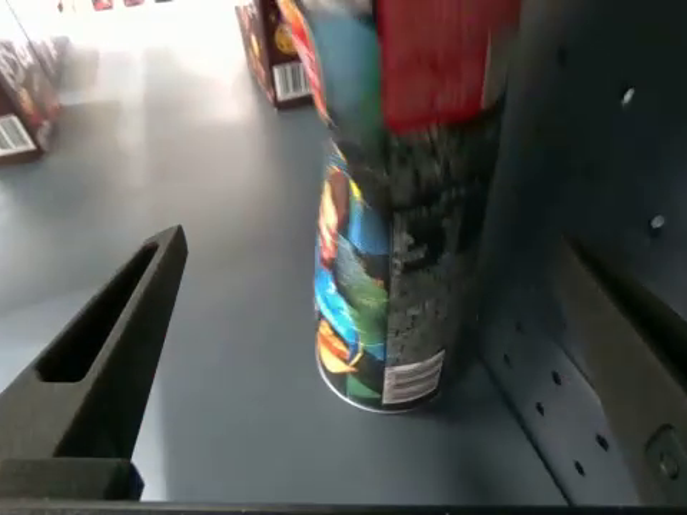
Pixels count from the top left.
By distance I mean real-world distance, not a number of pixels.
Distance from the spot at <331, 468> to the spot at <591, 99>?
18.0 centimeters

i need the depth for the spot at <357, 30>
10.2 centimeters

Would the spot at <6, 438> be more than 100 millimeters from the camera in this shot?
no

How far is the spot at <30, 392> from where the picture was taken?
7.3 centimeters

